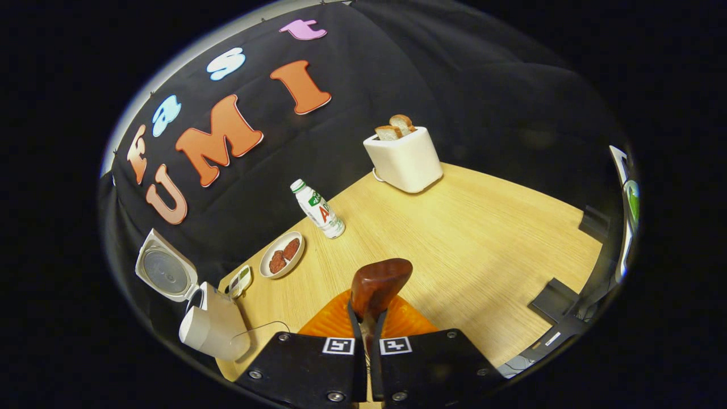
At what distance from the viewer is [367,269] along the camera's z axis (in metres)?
0.090

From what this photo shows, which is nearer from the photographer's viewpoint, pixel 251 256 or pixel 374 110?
pixel 374 110

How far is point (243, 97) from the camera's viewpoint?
455 mm

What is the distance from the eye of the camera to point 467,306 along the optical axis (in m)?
0.177

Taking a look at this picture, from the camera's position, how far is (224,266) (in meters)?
0.739

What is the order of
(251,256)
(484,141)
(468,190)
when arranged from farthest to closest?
(251,256), (484,141), (468,190)

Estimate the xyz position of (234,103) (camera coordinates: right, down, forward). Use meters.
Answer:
(-0.515, -0.474, 0.448)

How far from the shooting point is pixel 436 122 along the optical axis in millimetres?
763

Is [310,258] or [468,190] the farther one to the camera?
[310,258]

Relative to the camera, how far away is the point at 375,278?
0.084 m

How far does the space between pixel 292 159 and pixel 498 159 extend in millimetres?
884

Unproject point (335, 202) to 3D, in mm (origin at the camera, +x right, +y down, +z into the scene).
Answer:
(-106, -27, 662)

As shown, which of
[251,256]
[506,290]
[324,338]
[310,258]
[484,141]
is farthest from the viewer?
[251,256]

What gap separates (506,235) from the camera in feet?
0.724

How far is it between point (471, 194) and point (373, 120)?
1.821 ft

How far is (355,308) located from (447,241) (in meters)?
0.241

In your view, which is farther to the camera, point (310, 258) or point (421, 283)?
point (310, 258)

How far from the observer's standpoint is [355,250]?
395mm

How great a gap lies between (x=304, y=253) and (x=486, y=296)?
18.36 inches

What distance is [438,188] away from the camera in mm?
409

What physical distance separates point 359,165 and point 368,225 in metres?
0.408

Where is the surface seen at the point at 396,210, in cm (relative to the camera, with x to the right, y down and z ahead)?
(7.7, 0.4, 43.3)

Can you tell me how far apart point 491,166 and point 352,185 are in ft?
2.150
